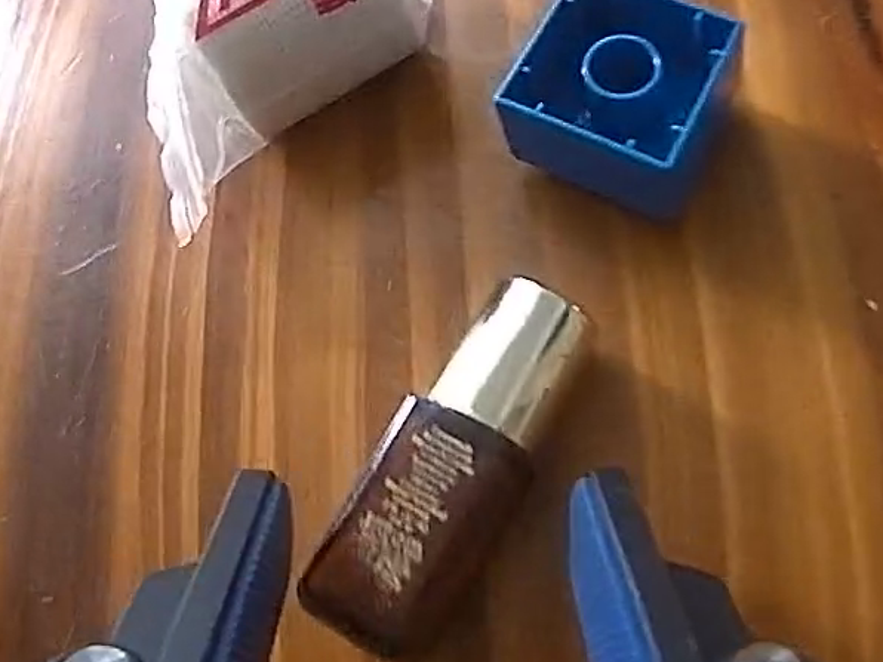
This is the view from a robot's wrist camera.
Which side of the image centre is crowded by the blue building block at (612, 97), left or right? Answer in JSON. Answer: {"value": "right"}
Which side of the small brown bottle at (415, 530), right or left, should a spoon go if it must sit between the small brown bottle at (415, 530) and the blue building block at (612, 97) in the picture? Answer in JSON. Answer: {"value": "right"}
